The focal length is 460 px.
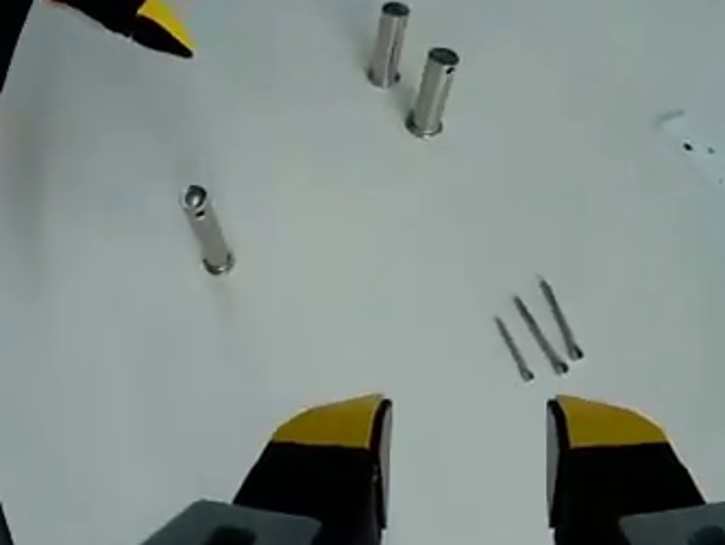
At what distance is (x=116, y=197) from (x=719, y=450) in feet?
1.360

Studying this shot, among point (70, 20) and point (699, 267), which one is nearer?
point (699, 267)

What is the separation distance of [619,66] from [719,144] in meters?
0.133

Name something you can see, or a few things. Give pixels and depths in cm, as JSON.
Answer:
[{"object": "cotter pins", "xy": [536, 332], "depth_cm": 24.7}, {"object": "single metal pin", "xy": [203, 229], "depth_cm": 21.0}]

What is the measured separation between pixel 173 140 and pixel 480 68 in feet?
0.822

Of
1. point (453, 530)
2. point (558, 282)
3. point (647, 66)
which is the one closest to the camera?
point (453, 530)

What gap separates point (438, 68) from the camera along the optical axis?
0.839 ft

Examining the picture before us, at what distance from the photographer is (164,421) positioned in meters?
0.211

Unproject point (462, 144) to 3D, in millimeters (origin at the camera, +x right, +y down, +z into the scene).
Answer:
(69, -88, 306)

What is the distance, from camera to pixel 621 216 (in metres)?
0.289

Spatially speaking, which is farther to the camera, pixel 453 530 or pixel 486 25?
pixel 486 25

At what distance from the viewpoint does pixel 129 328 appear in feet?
0.756

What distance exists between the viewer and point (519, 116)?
1.064ft

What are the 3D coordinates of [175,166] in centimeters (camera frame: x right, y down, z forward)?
(-12.4, -6.3, 27.8)

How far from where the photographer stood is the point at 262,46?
337 mm

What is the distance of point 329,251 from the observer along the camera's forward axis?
10.29 inches

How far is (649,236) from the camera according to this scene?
283mm

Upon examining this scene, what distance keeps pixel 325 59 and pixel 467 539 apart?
0.337 m
